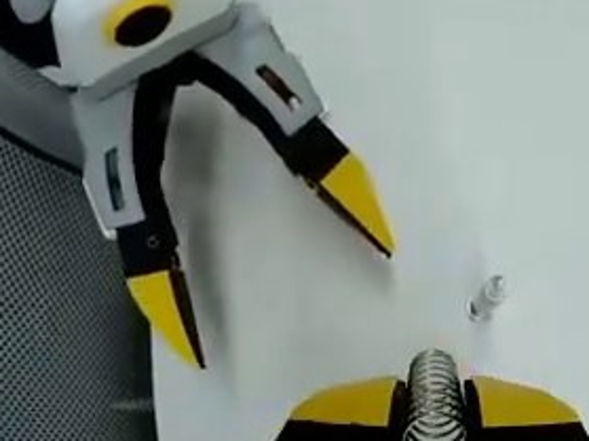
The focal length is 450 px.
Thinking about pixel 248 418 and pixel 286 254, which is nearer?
pixel 248 418

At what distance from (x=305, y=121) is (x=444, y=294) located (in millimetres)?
116

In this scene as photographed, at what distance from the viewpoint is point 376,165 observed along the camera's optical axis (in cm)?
26.3

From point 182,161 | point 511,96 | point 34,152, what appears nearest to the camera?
point 34,152

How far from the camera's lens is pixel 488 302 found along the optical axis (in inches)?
6.80

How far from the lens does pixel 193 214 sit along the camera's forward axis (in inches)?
11.18

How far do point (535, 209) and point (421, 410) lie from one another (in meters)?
0.168

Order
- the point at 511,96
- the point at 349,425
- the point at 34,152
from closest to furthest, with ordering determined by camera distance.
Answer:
the point at 349,425 → the point at 34,152 → the point at 511,96

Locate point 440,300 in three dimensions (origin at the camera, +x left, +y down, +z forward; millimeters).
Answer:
(-76, 43, 226)

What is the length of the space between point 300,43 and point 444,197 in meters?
0.159

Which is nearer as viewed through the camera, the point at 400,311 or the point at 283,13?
the point at 400,311

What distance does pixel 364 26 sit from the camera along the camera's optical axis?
12.04 inches

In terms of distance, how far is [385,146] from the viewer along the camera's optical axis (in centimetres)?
26.6

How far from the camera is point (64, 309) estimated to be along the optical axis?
0.241 m

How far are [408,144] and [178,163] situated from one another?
0.155 m

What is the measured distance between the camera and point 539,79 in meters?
0.256

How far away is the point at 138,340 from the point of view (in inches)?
11.13

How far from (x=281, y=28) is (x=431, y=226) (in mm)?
194

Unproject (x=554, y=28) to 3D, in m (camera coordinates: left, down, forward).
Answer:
(-0.185, -0.144, 0.267)

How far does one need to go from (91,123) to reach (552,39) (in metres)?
0.299

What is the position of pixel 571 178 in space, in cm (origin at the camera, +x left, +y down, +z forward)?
(-16.2, -2.4, 22.8)

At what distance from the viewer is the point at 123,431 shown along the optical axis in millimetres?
253

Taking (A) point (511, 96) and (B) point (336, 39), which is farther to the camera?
(B) point (336, 39)
